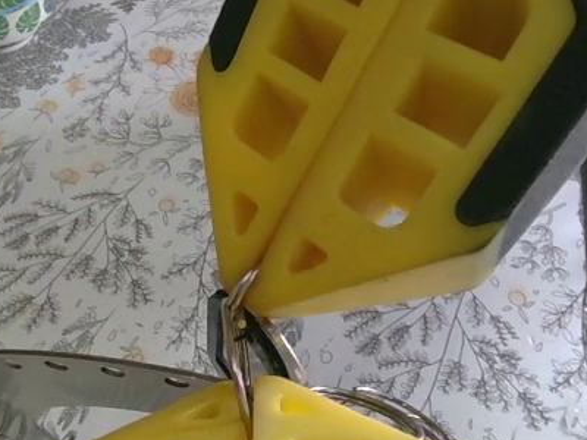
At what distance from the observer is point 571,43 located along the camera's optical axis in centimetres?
6.6

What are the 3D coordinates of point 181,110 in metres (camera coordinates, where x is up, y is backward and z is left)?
(0.075, -0.386, 0.077)

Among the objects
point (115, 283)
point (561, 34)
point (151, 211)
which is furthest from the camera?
point (151, 211)

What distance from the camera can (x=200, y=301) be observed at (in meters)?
0.301

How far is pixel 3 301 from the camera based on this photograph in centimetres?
29.1

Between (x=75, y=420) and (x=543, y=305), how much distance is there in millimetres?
244

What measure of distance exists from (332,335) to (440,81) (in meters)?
0.235

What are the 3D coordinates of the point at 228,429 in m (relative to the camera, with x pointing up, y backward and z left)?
(-0.027, -0.075, 0.009)

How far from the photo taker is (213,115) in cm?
8.7

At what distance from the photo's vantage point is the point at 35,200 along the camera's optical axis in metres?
0.333

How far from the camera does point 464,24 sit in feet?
0.251

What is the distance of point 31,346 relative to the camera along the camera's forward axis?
0.279m

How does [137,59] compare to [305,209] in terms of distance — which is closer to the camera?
[305,209]

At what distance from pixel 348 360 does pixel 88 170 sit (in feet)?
0.638

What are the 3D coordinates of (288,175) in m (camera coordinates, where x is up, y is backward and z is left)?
(0.006, -0.081, 0.001)

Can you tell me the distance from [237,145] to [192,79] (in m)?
0.340

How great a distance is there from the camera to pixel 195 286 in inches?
12.06

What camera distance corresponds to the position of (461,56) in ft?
0.232

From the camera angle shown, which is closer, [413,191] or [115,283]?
[413,191]

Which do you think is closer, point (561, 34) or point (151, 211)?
point (561, 34)

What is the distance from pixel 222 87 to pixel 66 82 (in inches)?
13.93

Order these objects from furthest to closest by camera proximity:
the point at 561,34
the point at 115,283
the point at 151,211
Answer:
1. the point at 151,211
2. the point at 115,283
3. the point at 561,34

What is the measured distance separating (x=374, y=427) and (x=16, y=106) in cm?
38.0
